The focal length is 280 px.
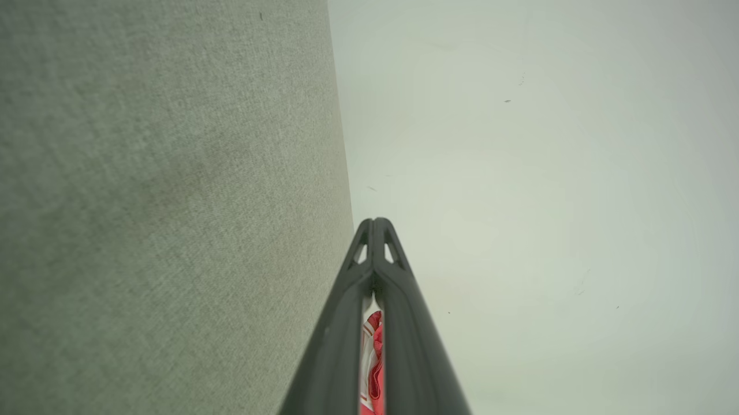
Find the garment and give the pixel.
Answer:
(372, 363)

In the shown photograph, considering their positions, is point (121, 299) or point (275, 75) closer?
point (121, 299)

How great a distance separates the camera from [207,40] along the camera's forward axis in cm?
12.6

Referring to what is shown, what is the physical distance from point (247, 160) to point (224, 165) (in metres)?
0.023

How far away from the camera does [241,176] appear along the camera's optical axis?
16.6cm

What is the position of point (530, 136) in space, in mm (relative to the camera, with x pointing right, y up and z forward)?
(243, 125, 409)

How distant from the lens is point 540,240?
0.474 metres

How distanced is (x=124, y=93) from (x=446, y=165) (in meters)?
0.426

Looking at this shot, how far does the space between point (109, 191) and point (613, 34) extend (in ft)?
1.778

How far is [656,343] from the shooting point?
0.517 meters

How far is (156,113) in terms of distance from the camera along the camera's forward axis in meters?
0.105

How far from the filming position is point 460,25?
0.380m

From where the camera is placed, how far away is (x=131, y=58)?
0.302 feet

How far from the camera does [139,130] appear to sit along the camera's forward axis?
0.324 feet

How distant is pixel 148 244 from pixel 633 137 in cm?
56.8

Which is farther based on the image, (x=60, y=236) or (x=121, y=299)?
(x=121, y=299)

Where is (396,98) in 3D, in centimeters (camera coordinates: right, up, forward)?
(4.4, 19.2, 43.5)

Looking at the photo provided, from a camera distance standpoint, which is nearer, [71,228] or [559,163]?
[71,228]
